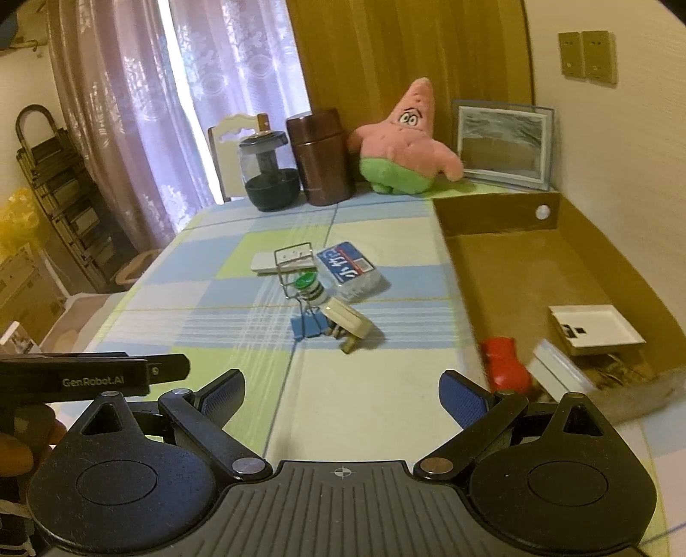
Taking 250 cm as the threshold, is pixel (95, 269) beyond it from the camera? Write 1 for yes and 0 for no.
0
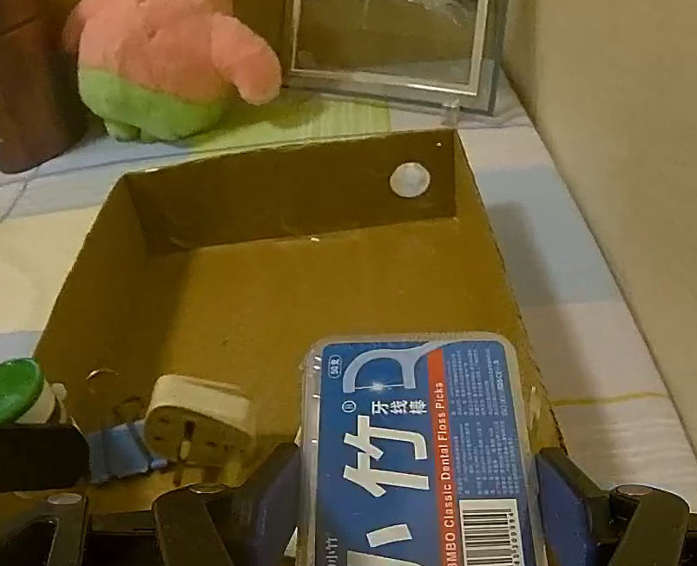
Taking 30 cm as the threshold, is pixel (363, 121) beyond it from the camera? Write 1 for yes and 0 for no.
1
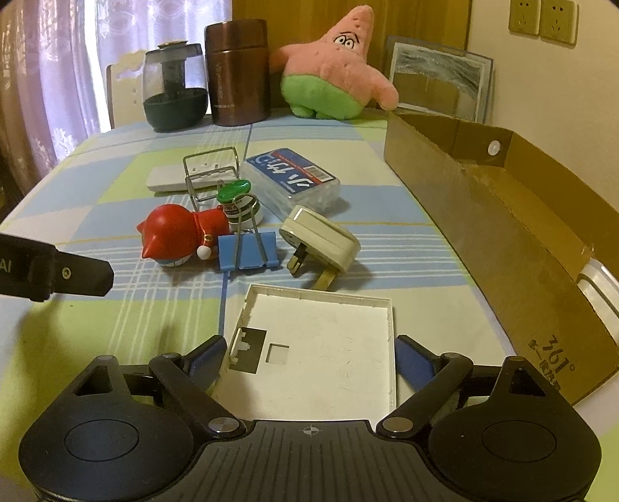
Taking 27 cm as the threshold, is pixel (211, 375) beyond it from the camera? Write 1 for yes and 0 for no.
0
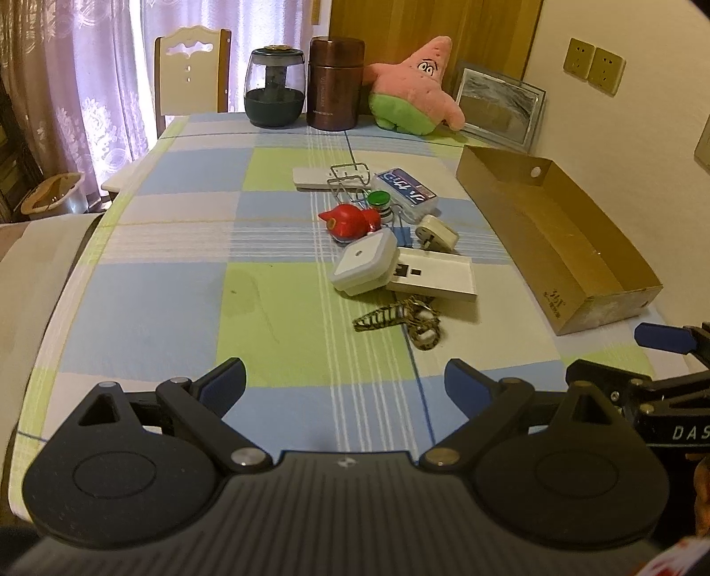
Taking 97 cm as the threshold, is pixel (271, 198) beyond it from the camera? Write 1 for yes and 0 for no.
0
